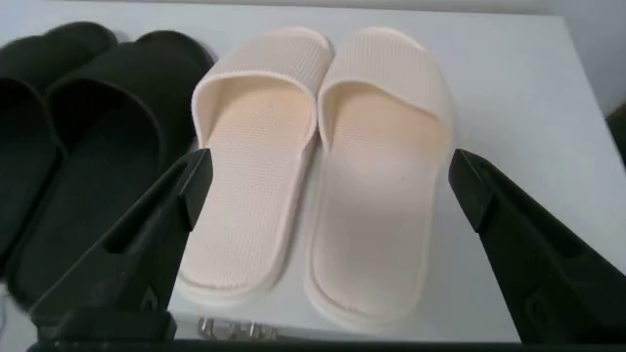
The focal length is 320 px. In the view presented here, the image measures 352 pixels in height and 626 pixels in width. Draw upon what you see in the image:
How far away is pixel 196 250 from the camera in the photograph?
0.753ft

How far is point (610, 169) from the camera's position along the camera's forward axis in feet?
0.891

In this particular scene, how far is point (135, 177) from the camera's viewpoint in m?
0.297

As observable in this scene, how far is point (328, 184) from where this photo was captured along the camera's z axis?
25.4cm

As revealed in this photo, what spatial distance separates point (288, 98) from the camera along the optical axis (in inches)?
12.00

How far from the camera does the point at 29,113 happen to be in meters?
0.340

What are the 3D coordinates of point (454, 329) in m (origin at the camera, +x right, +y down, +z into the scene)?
(0.100, 0.107, 0.221)

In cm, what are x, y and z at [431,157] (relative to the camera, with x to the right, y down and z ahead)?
(9.9, -1.4, 26.1)

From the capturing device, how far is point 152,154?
0.305m

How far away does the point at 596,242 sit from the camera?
0.244 meters
